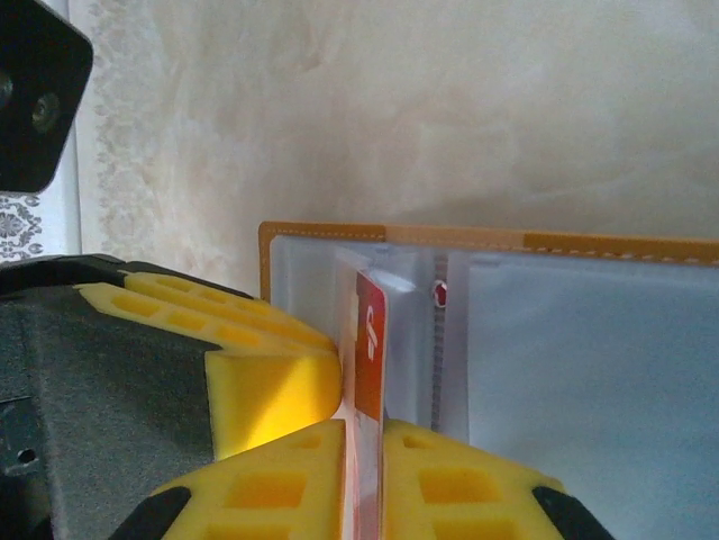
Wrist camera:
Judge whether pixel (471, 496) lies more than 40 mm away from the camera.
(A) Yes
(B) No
(A) Yes
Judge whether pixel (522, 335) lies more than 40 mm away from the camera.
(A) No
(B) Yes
(B) Yes
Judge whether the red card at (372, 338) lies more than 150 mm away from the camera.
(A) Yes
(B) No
(B) No
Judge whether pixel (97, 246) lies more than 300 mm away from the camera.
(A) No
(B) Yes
(B) Yes
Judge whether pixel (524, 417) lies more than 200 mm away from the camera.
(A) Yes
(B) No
(B) No
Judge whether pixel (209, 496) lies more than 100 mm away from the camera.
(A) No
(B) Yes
(A) No
